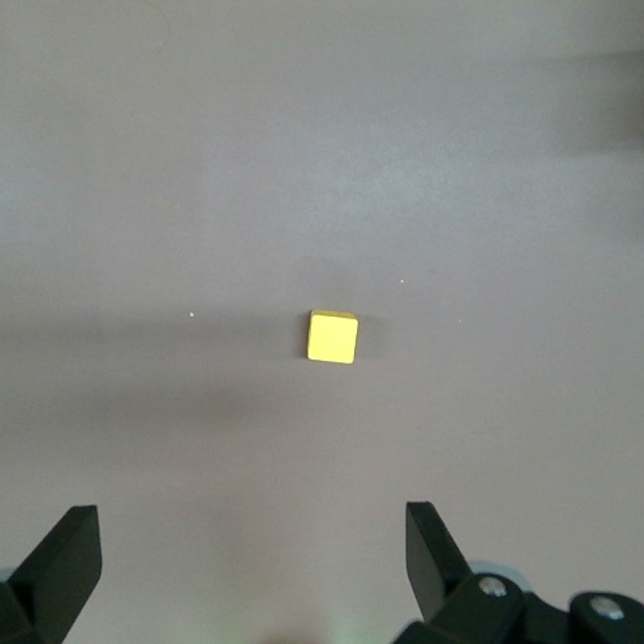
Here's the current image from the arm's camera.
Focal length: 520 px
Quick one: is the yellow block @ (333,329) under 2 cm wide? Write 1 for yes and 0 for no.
0

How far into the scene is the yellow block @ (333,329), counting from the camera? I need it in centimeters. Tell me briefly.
Close to 56.3 cm.

